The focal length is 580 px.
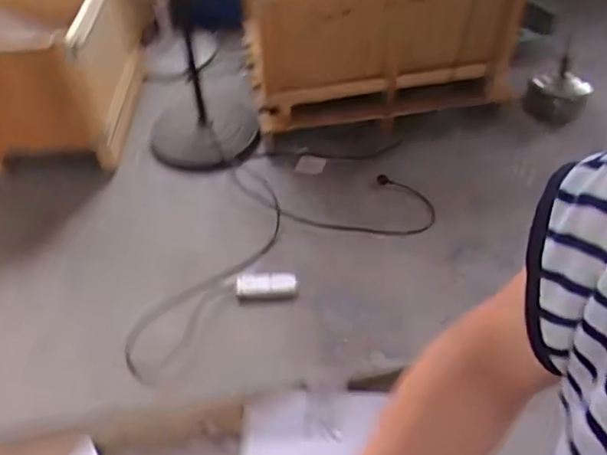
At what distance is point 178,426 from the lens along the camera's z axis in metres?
0.595

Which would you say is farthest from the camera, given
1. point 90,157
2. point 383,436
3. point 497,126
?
point 497,126

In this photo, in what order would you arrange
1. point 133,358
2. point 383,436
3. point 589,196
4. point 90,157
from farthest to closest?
point 90,157 > point 133,358 > point 383,436 > point 589,196

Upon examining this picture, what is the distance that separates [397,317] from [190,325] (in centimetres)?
64.5

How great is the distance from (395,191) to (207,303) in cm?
100.2

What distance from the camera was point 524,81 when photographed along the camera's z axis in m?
2.664

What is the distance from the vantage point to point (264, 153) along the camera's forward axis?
7.849 feet

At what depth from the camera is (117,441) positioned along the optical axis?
0.594m

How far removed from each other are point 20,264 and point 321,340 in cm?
159.3

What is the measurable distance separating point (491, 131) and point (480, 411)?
2.306 metres

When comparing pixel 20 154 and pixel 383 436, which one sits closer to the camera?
pixel 383 436

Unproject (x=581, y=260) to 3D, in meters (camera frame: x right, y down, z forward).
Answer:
(0.142, 0.017, 0.294)

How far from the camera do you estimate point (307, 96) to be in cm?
241.6

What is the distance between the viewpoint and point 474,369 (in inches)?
16.18

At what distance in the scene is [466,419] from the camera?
0.414 metres

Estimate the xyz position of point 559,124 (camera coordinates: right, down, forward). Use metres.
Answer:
(1.127, -0.453, 2.539)

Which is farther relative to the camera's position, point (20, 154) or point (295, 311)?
point (20, 154)

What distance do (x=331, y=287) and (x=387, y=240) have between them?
0.315 metres

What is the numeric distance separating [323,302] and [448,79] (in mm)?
1317

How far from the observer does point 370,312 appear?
1835mm

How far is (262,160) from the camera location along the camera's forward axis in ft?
7.532

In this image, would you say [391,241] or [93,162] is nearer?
[391,241]

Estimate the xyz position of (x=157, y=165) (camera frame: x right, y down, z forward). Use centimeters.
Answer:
(-61.1, -26.1, 241.6)
